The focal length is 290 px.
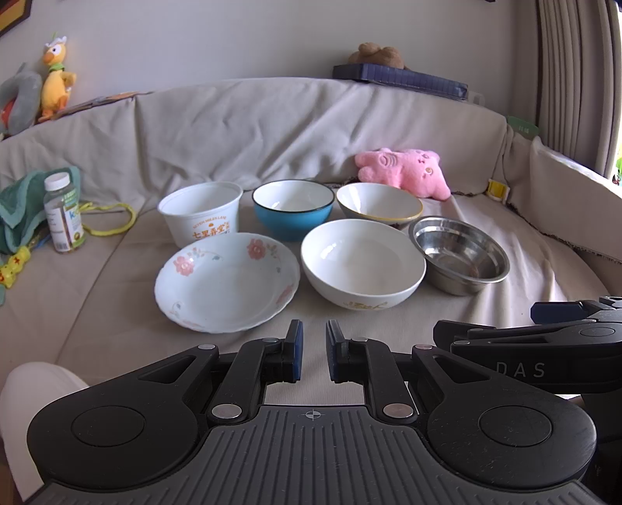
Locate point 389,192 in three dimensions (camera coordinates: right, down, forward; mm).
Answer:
(150, -124, 540)

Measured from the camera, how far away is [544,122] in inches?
29.46

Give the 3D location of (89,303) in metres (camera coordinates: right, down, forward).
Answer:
(-0.360, 0.077, 0.365)

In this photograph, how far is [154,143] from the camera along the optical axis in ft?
2.011

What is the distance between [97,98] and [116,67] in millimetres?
183

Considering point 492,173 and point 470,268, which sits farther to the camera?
point 492,173

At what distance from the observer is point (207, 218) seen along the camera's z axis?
410mm

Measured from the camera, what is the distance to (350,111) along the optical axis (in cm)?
66.9

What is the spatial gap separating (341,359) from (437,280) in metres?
0.324

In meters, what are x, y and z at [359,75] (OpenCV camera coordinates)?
(0.120, -0.451, 0.620)

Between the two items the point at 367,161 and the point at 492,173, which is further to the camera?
the point at 492,173

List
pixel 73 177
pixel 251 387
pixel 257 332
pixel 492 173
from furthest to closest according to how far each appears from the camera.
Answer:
pixel 492 173 → pixel 73 177 → pixel 257 332 → pixel 251 387

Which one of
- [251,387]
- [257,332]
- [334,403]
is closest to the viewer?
[251,387]

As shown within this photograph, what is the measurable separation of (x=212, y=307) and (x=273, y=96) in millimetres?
523

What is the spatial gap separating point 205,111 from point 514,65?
1.285m

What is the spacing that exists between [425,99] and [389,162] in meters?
0.248

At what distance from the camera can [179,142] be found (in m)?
0.625

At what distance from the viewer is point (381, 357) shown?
89mm

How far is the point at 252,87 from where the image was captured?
600 mm

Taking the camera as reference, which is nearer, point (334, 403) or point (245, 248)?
point (334, 403)

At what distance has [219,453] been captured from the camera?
1.81 inches

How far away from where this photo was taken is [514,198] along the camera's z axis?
710mm

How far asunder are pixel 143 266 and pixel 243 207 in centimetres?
24.2
